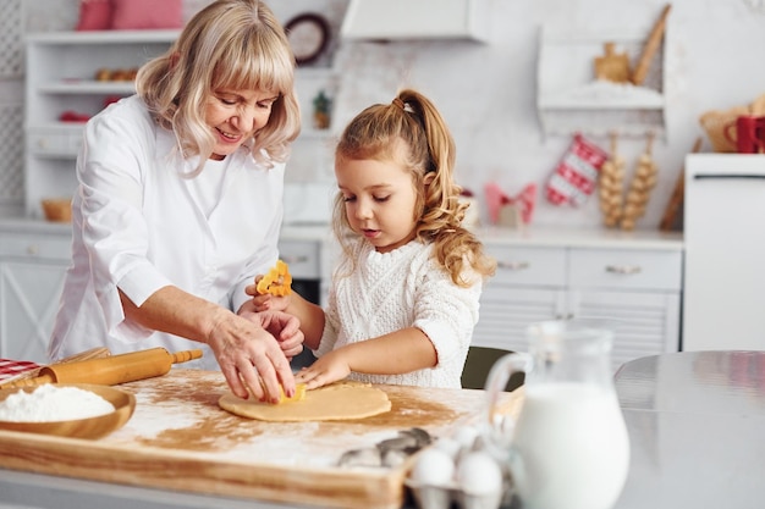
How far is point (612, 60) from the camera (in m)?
4.402
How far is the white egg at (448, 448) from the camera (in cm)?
115.7
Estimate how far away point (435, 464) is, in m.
1.117
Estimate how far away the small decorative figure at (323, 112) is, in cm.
485.9
